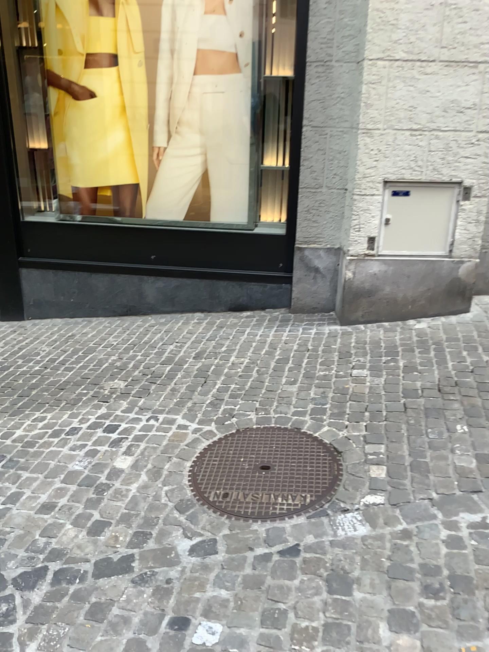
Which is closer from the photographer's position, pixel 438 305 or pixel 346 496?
pixel 346 496

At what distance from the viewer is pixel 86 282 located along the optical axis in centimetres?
480

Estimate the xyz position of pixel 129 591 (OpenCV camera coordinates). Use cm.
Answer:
(-41, 98, 194)

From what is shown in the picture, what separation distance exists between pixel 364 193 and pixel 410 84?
76 centimetres

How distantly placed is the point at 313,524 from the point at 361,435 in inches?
27.7

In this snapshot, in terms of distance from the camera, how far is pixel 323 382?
131 inches

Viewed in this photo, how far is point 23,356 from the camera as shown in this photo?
4156mm

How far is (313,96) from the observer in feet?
13.2

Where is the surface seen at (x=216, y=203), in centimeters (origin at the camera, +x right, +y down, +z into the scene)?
(-23, -97, 455)

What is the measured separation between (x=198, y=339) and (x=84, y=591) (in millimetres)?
2409

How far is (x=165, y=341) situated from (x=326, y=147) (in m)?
1.92

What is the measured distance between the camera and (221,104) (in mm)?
4273

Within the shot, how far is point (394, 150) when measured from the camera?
12.3 feet

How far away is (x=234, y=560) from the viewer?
204 cm

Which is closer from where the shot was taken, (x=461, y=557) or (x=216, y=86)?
(x=461, y=557)

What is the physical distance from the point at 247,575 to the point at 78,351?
103 inches

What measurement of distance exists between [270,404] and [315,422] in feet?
1.08

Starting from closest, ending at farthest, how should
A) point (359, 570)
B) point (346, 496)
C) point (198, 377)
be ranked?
point (359, 570) → point (346, 496) → point (198, 377)

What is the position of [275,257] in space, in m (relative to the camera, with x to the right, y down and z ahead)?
(0.26, -0.52, 4.52)

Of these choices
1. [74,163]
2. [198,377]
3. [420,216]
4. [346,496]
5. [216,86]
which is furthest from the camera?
[74,163]

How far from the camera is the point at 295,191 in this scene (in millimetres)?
4305

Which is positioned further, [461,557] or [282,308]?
[282,308]

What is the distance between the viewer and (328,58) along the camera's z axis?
3.88 metres
